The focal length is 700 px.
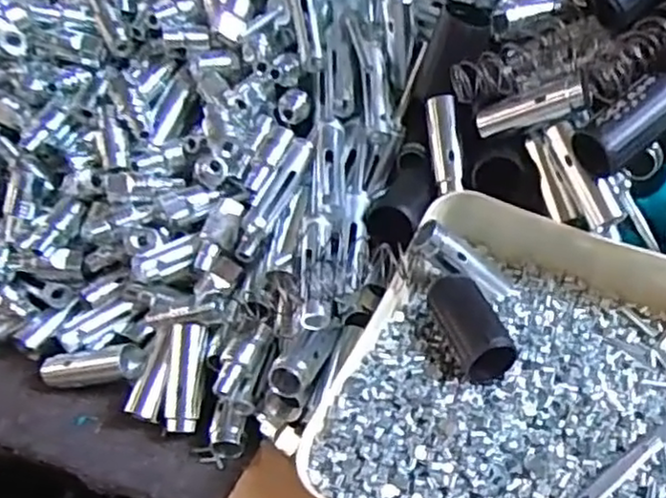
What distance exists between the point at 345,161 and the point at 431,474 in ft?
0.74

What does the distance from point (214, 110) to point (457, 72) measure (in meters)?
0.18

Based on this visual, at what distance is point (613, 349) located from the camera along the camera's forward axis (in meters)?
0.41

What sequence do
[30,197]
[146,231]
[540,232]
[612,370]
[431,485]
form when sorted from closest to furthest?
[431,485] → [612,370] → [540,232] → [146,231] → [30,197]

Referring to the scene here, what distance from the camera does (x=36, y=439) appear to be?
492mm

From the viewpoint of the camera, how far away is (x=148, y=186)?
50.6cm

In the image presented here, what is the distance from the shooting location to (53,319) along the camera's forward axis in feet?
1.74

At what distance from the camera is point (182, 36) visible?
1.794 feet

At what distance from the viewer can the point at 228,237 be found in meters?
0.48

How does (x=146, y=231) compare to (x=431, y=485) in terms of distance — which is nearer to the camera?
(x=431, y=485)

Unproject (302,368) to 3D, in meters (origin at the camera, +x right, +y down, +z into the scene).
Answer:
(-0.017, 0.071, 0.407)

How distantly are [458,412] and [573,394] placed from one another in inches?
2.82

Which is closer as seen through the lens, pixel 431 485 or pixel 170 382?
pixel 431 485

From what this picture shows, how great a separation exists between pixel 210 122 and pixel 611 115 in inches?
10.63

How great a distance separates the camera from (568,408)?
1.240 ft

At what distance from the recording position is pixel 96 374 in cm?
50.5

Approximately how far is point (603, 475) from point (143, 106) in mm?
398

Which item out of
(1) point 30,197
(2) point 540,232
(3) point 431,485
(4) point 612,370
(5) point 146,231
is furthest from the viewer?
(1) point 30,197

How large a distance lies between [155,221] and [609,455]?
33.9cm

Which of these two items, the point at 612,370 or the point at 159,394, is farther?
the point at 159,394

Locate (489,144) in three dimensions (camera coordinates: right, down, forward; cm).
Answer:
(10.2, -6.6, 45.2)

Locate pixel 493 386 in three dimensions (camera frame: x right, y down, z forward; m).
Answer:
(0.093, 0.080, 0.390)

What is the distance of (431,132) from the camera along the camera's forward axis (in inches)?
18.52
